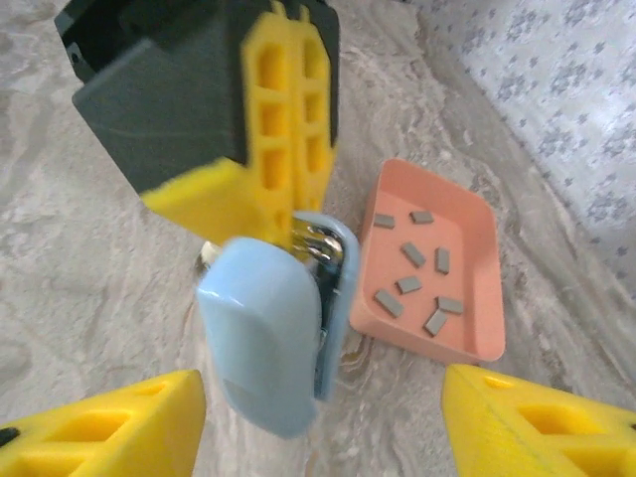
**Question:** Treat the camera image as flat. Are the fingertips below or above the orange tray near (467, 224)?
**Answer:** Below.

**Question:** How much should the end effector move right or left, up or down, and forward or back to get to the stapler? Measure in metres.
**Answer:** Left: 0.012 m; up: 0.018 m; back: 0.005 m.

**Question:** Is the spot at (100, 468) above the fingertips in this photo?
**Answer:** No.

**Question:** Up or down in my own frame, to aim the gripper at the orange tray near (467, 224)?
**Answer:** Down.

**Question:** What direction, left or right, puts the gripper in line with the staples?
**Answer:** Right.

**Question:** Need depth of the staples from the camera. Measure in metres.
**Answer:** 0.381 m.

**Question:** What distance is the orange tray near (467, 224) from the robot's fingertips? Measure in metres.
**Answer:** 0.369 m.

